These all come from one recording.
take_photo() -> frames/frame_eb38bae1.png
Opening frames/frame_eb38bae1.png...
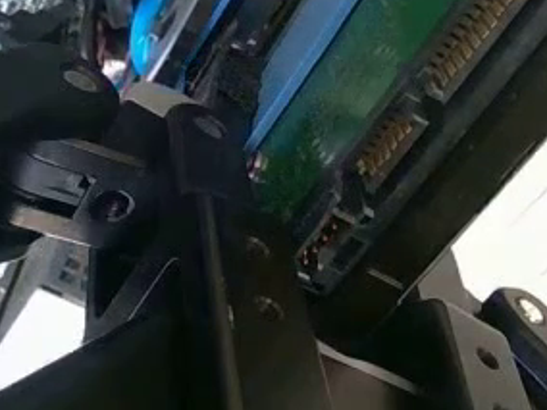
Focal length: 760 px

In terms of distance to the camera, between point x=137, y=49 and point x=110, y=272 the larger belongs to point x=137, y=49.
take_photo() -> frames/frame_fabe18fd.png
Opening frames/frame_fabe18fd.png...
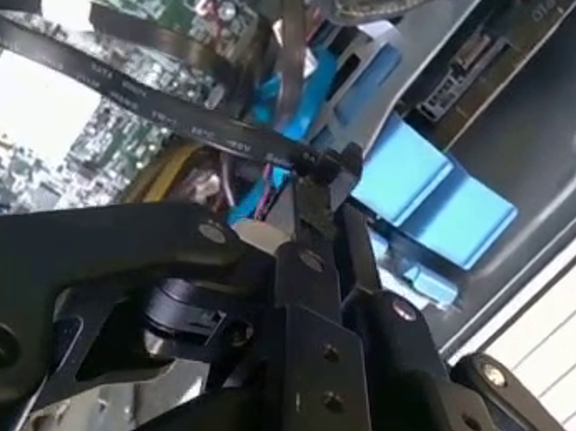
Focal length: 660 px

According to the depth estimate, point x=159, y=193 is ten inches from the camera.
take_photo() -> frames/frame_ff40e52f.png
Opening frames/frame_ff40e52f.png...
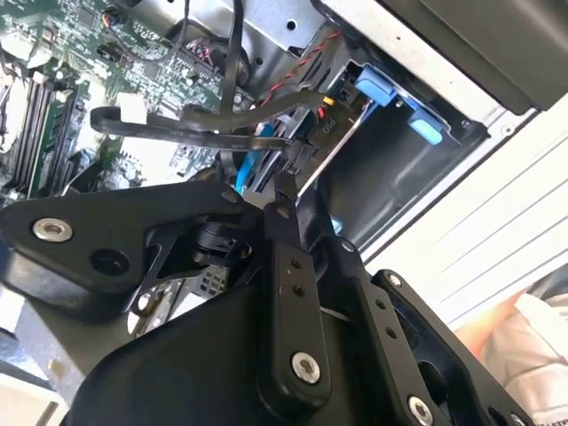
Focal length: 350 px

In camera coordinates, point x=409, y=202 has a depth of seven inches.
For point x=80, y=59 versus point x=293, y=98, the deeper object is point x=80, y=59.
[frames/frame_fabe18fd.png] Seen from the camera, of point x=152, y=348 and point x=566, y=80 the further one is point x=566, y=80.
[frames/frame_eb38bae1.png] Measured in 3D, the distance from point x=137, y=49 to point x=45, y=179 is five inches.
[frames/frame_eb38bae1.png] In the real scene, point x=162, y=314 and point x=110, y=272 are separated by one inch, point to point.
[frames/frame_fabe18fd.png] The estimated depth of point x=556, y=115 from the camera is ten inches.
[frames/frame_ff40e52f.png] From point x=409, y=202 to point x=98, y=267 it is six inches.
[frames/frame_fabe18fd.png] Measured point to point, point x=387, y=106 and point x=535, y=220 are three inches apart.
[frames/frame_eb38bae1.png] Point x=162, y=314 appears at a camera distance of three inches.
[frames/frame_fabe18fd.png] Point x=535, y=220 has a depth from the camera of nine inches.
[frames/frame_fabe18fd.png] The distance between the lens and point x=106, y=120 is twelve inches.
